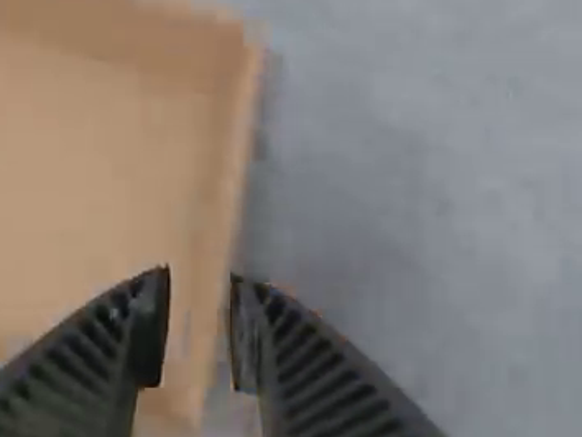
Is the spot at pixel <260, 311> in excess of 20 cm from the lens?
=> no
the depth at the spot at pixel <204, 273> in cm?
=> 32.7
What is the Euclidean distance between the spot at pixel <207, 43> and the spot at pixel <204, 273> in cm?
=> 11.5
